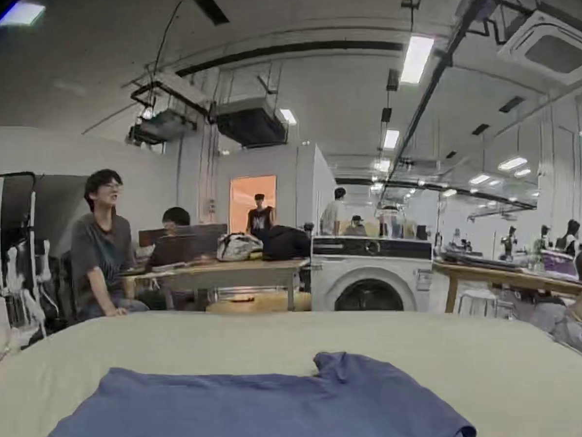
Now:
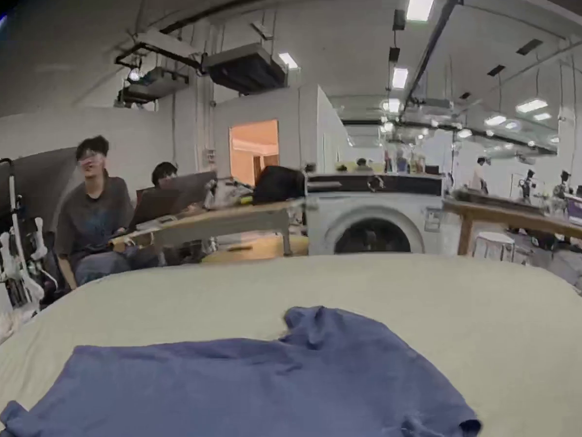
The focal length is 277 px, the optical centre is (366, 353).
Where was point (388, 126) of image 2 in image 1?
[378, 186]
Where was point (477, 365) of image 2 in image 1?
[468, 397]
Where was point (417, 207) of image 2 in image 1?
[410, 269]
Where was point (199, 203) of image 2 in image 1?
[211, 253]
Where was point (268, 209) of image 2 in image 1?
[277, 266]
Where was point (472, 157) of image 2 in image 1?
[457, 215]
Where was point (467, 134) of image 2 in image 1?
[452, 192]
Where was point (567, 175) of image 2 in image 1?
[546, 229]
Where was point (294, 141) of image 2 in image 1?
[291, 198]
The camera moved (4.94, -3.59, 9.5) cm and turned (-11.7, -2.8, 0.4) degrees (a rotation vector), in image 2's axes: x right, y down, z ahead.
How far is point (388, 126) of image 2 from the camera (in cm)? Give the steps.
Same point in image 1: (378, 186)
Lens distortion: too large to triangulate
Depth ≈ 579.5 cm
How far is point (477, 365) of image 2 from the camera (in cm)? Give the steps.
Same point in image 1: (468, 397)
Lens distortion: too large to triangulate
Depth ≈ 36.4 cm
